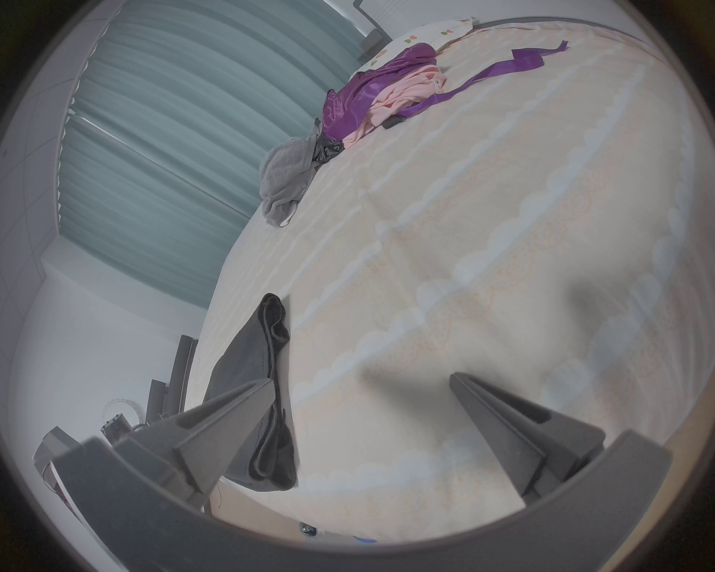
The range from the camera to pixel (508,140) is 0.11 m.
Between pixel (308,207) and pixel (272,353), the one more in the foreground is pixel (272,353).
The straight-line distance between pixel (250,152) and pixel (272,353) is 1.61 m.
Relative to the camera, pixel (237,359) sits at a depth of 0.23 m.
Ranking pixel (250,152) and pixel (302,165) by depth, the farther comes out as pixel (250,152).
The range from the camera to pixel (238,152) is 1.12 m.
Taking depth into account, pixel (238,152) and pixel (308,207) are 1.41 m apart.
